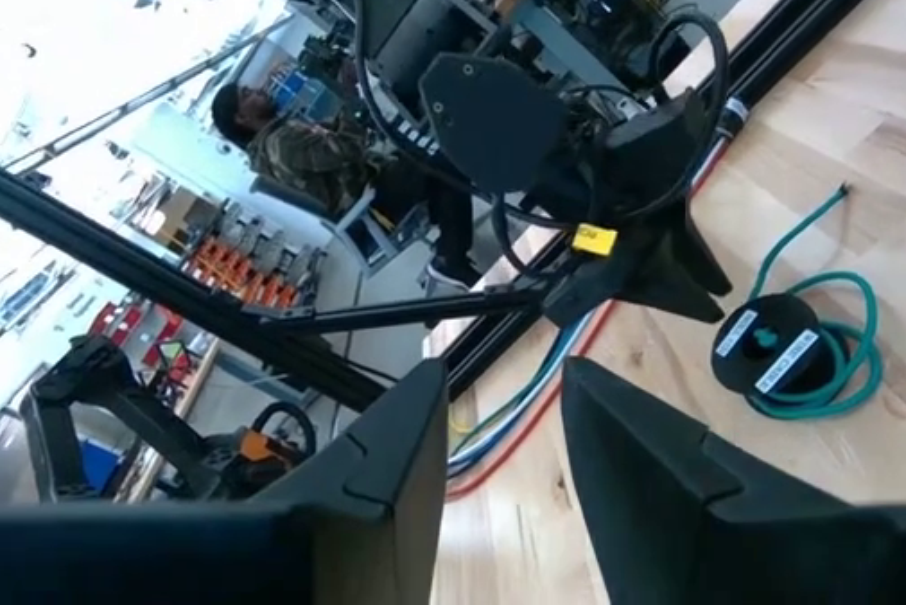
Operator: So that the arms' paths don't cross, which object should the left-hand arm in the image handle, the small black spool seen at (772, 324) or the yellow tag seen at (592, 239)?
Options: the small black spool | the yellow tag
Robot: the yellow tag
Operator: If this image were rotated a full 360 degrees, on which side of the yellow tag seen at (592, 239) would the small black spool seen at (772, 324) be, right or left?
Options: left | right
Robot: right
